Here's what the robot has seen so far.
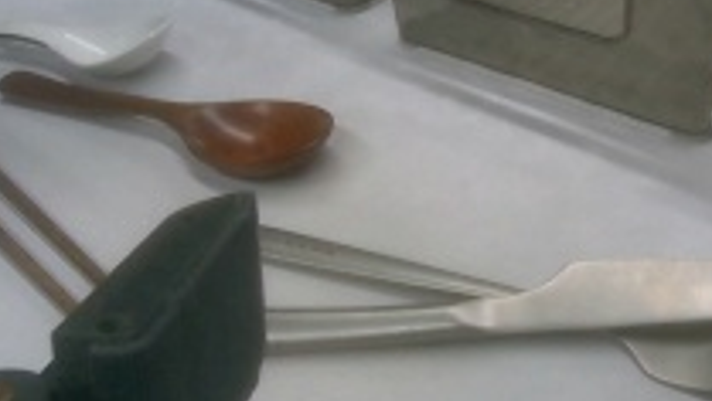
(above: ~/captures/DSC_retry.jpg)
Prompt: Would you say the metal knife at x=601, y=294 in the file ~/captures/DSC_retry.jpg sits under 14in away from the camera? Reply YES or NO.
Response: YES

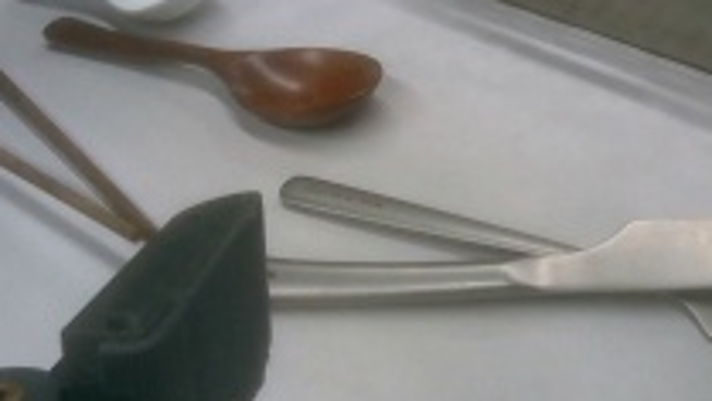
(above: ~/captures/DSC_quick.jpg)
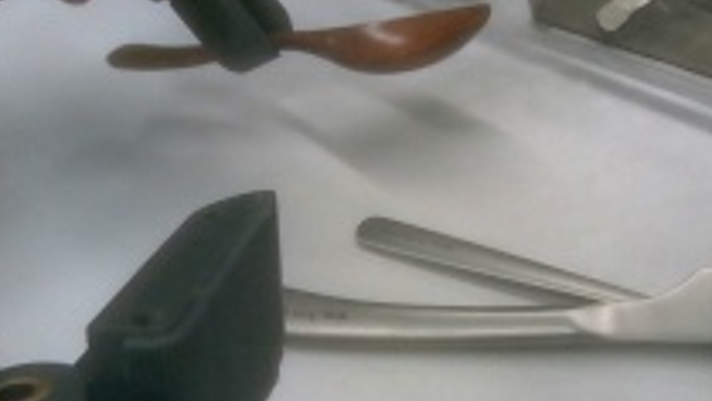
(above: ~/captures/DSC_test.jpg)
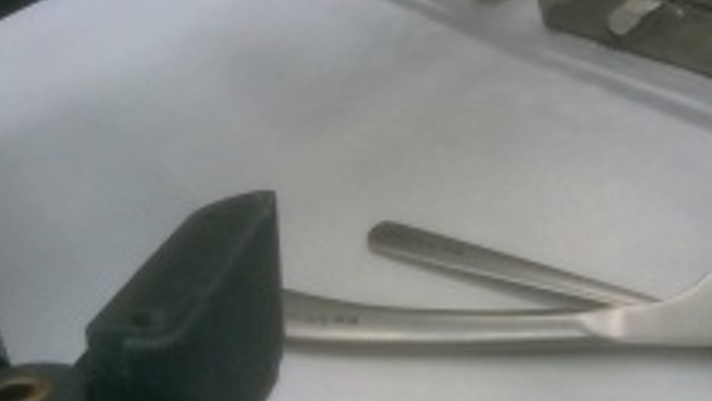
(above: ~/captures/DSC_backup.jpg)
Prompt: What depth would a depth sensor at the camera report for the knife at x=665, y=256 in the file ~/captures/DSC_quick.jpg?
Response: approximately 7.4in

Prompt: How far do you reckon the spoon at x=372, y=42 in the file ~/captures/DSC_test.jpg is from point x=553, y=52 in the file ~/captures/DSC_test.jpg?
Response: approximately 3.4in

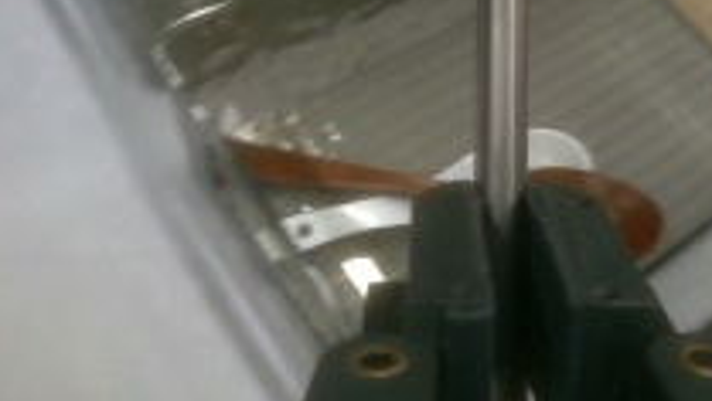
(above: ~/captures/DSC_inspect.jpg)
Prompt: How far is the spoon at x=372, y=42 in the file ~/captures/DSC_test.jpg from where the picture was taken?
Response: approximately 10.3in

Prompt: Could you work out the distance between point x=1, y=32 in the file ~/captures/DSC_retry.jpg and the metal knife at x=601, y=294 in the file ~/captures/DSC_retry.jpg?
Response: approximately 12.9in

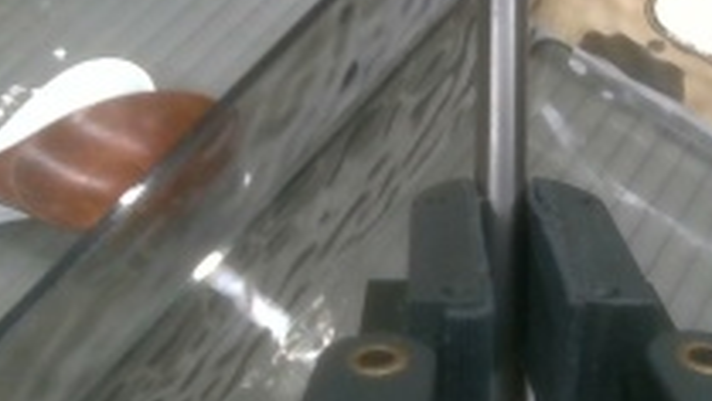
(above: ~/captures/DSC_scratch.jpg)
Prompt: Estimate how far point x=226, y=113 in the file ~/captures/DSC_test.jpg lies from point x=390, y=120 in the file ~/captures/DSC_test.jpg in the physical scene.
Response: approximately 3.2in

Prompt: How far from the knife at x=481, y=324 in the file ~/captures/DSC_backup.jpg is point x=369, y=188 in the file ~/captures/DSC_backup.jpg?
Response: approximately 3.3in

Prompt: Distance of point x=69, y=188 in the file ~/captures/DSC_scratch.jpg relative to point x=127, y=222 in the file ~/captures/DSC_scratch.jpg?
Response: approximately 2.1in

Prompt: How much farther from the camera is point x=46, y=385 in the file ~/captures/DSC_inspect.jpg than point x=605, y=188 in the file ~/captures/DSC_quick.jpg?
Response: 1.8in

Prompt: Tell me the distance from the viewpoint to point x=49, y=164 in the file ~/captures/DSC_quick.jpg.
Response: approximately 11.5in

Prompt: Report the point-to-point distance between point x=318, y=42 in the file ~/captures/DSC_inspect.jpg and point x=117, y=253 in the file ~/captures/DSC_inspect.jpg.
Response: approximately 5.1in

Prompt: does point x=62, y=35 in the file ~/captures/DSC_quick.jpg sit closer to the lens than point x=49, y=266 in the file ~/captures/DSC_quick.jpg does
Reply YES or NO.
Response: NO

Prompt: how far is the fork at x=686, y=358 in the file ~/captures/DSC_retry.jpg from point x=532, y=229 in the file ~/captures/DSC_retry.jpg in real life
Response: approximately 2.6in

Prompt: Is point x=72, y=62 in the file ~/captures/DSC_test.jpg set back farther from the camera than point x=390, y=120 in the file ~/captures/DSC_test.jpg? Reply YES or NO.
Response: YES

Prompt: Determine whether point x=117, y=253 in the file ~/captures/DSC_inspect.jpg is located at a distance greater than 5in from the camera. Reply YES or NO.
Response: YES

